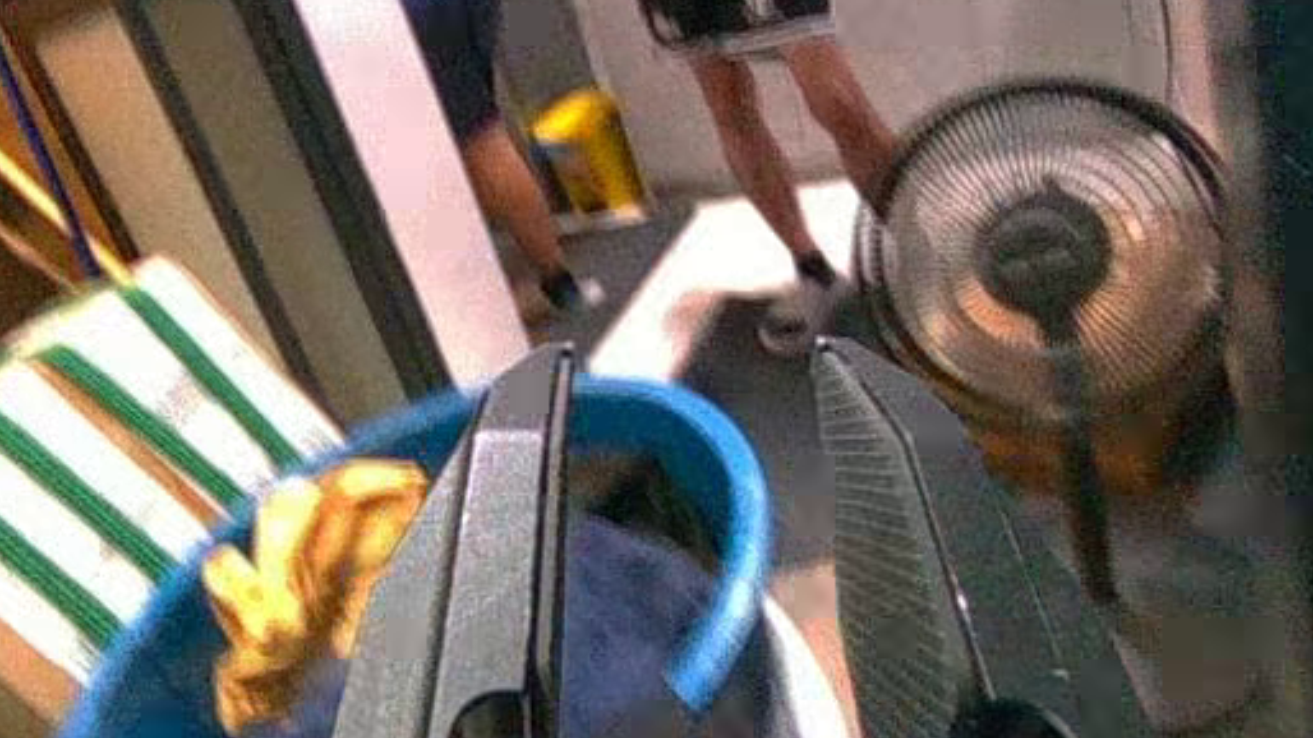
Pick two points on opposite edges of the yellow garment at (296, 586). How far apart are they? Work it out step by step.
Physical span ~ 13.6 cm
Endpoints: (214, 672), (413, 466)
Span in the image = sqrt((413 - 214)**2 + (672 - 466)**2) = 286 px
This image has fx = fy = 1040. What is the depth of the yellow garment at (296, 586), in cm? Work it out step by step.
Depth = focal length * physical span / span in the image = 1040 * 13.6 / 286 = 49.5 cm
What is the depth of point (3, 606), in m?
0.46
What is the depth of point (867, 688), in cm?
8.4
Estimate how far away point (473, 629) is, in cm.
7.1
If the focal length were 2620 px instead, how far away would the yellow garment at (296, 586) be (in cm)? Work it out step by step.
Depth = focal length * physical span / span in the image = 2620 * 13.6 / 286 = 124.6 cm
